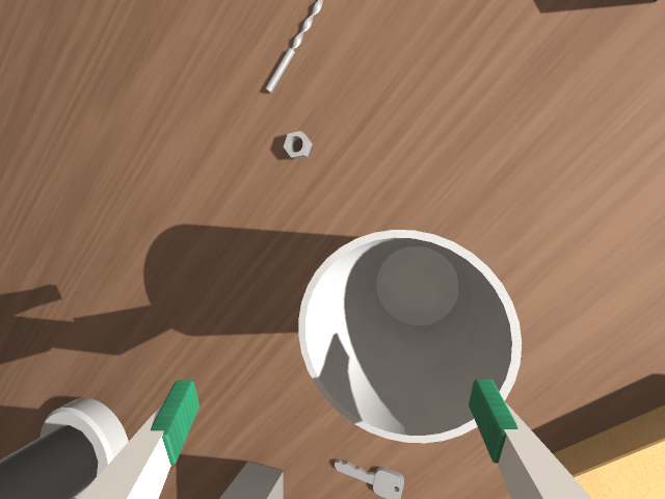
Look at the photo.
How far from the camera would you say pixel x=661, y=276 is?
A. 0.191 meters
B. 0.396 meters
Answer: A
Is pixel x=647, y=472 less than 0.11 meters out from the lens?
A. No
B. Yes
Answer: A
Do you think pixel x=536, y=11 or the key located at x=378, y=479 is closer to the camera?
A. the key located at x=378, y=479
B. pixel x=536, y=11
Answer: B
how far away is the nut located at x=291, y=141 from the camera in this shot
A. 0.161 meters
B. 0.240 meters
C. 0.360 meters
Answer: B
